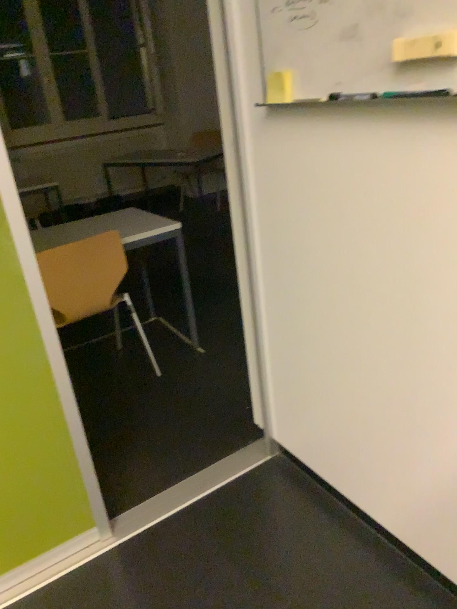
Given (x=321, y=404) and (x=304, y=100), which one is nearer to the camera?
(x=304, y=100)

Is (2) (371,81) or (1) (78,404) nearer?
(2) (371,81)

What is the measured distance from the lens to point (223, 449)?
6.78 feet

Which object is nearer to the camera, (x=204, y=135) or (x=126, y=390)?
(x=126, y=390)

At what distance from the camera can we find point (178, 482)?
1.91 m

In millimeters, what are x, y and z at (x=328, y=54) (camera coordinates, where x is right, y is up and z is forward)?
(225, 543, 1136)

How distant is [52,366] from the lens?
144cm

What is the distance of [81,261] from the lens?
2270 millimetres

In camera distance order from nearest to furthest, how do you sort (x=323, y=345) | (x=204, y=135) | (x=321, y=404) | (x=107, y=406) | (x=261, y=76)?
(x=261, y=76), (x=323, y=345), (x=321, y=404), (x=107, y=406), (x=204, y=135)

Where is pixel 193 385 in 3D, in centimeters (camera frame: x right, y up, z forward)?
(-17, -43, 252)

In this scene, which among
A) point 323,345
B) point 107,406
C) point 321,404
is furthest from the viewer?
point 107,406

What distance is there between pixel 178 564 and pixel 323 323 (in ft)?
2.85

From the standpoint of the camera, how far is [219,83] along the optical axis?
4.95 feet

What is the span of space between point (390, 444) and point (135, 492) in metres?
0.97

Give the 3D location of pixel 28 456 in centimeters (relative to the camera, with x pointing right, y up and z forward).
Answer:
(-59, -47, 151)

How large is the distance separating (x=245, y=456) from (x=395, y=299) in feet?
3.48

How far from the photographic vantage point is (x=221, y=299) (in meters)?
3.41

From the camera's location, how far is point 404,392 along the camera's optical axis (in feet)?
4.23

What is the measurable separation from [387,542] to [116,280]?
1.60 m

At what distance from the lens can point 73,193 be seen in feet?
13.7

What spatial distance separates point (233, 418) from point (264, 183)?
1.16m

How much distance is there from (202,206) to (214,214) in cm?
17

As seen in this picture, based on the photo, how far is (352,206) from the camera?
4.06ft
